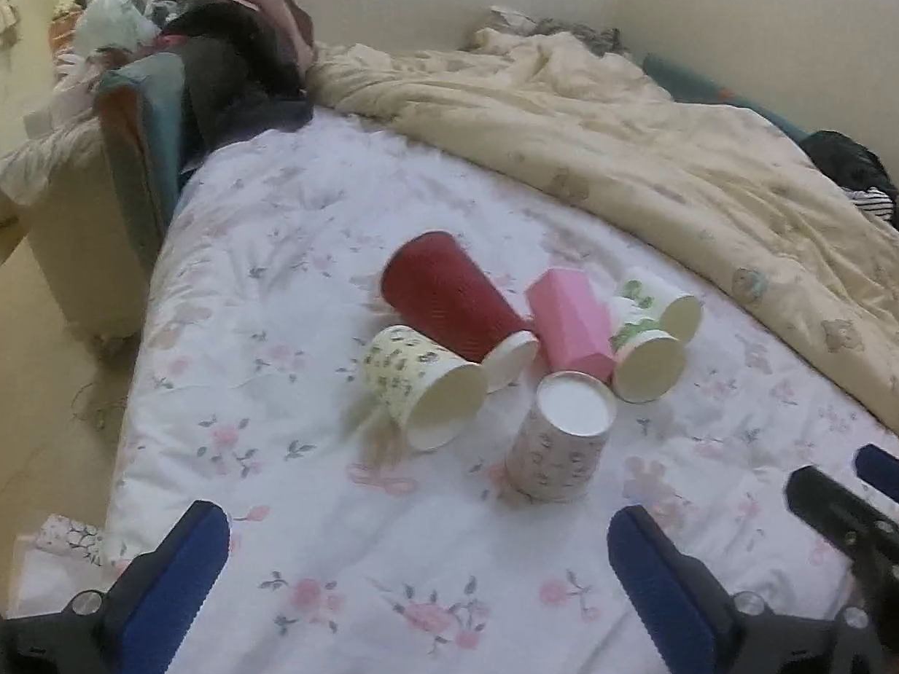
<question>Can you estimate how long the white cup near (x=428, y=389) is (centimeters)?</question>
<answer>~9.1cm</answer>
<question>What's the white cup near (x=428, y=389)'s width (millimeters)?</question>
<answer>~58mm</answer>
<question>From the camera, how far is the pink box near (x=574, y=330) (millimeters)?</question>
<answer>~352mm</answer>
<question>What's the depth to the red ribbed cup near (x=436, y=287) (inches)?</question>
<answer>~14.0in</answer>
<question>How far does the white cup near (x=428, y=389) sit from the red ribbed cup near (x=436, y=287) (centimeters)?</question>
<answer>~11.3cm</answer>
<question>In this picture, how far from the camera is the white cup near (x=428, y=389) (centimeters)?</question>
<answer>~27.5cm</answer>
